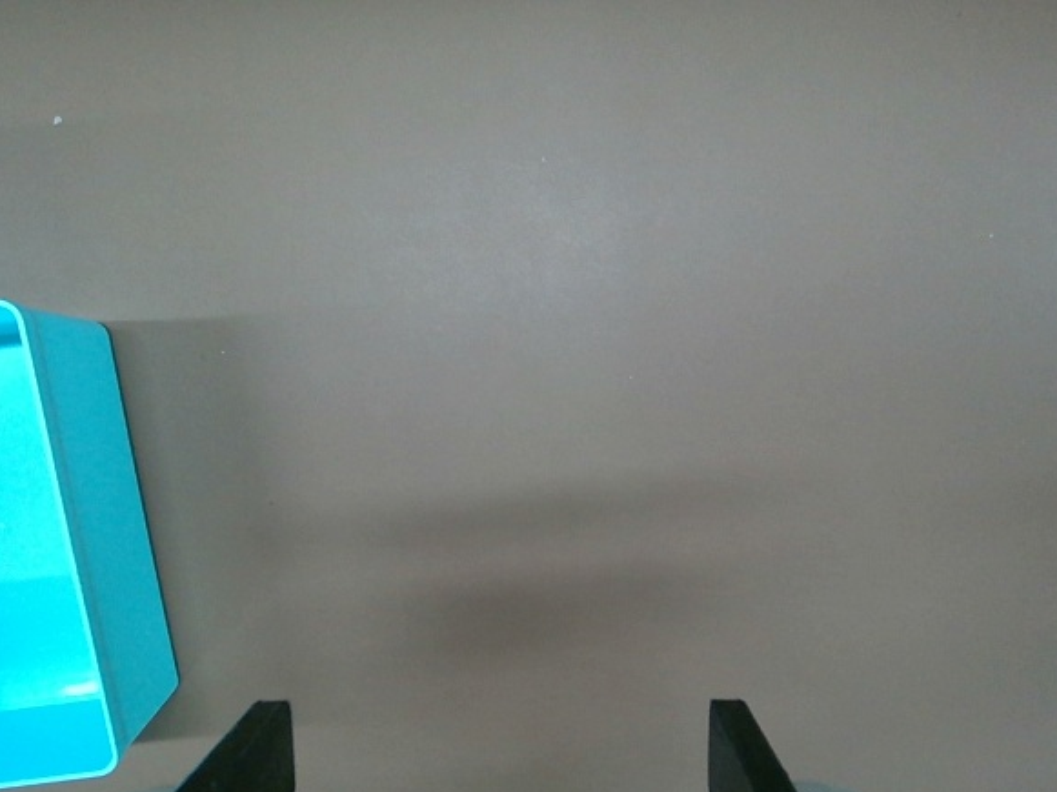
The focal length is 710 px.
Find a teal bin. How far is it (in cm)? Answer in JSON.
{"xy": [66, 660], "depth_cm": 56.6}
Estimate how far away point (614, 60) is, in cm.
50.8
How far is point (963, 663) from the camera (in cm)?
57.6
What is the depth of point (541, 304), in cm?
53.2
